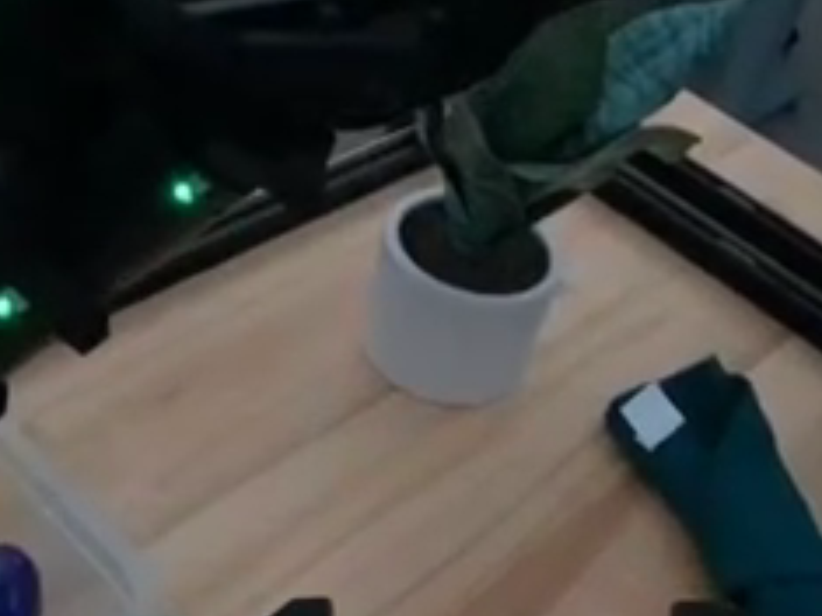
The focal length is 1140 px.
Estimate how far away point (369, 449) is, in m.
0.587
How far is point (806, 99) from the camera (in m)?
3.006
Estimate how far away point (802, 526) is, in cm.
58.2
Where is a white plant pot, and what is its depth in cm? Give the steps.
Position in the image: (452, 306)
Opposite edges: (377, 274), (536, 337)
Apparent size = √((536 - 377)² + (337 - 274)²) = 171 px
Actual size ≈ 9.0 cm
Distance = focal length × actual size / apparent size = 1140 × 9.0 / 171 = 60.0 cm
